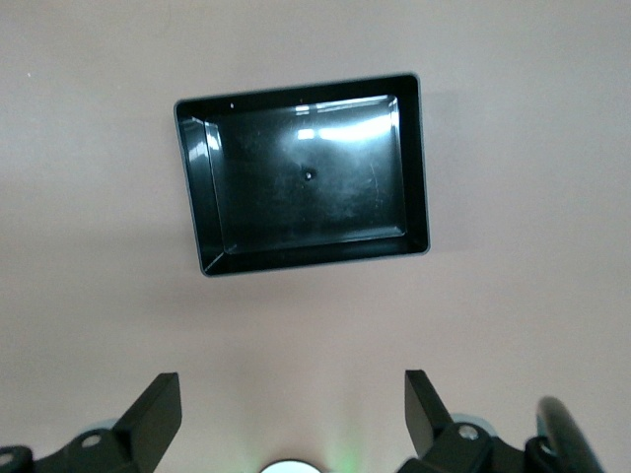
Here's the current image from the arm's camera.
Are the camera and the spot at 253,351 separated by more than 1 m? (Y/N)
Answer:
N
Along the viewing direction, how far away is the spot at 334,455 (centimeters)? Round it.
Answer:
roughly 69 cm
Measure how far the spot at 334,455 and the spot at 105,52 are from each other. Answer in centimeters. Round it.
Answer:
roughly 78 cm
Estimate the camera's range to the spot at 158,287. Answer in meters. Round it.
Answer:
roughly 0.64 m
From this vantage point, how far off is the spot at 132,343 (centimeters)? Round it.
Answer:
roughly 66 cm
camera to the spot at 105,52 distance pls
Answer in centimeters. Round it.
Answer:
roughly 58 cm
